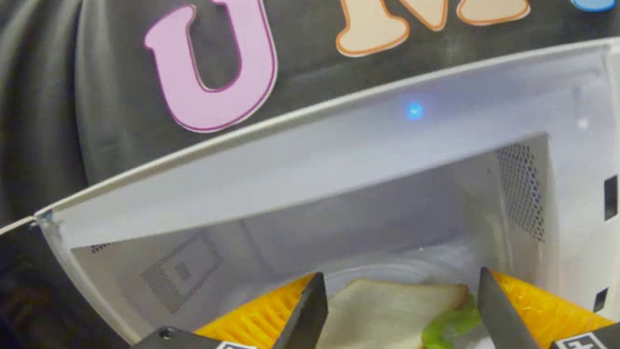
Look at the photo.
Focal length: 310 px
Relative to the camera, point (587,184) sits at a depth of 8.0 cm.
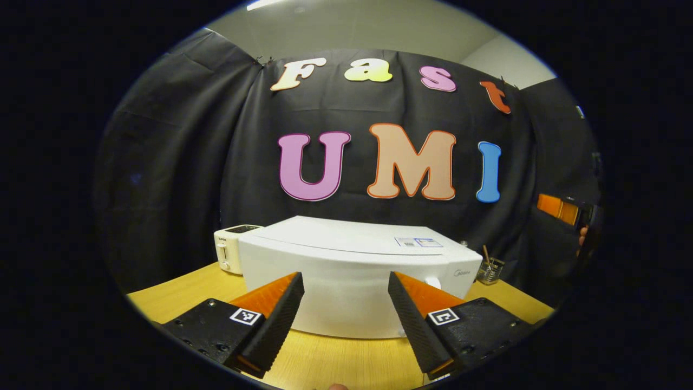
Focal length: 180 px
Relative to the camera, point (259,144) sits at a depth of 69.9 cm.
